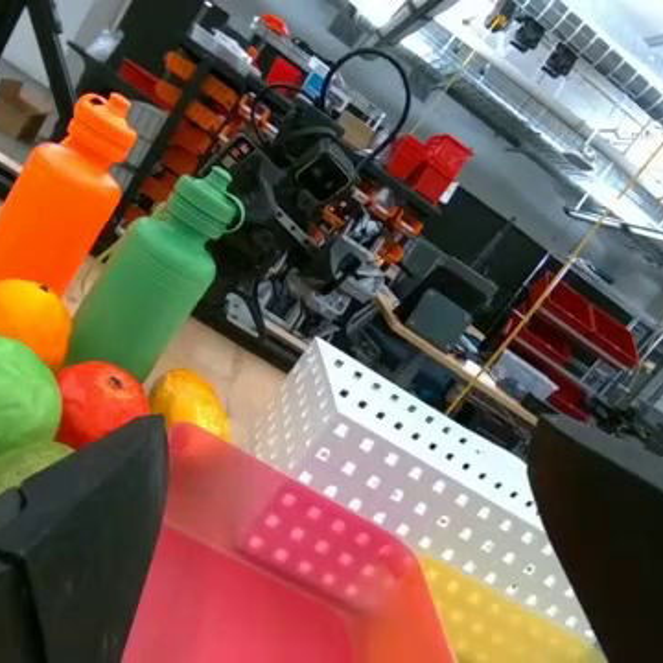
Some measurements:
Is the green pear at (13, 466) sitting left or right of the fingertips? Left
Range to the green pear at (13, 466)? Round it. 26cm
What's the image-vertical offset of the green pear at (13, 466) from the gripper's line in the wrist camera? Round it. Down 9cm
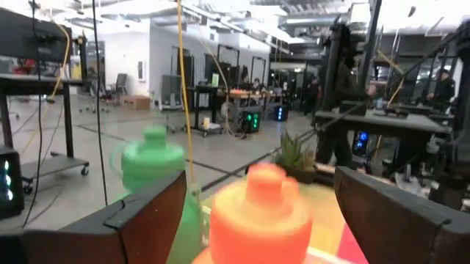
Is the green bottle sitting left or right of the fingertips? Left
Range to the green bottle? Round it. 16cm
